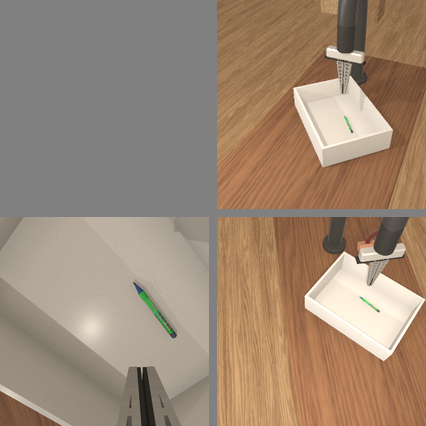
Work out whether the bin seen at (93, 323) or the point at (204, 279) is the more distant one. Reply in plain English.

The bin seen at (93, 323) is more distant.

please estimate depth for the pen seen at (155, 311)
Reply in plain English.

Approximately 0.195 meters.

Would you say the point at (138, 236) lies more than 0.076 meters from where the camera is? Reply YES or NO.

YES.

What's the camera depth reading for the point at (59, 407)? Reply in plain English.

That's 0.192 meters.

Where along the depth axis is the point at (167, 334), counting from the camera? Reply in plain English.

Around 0.214 meters.

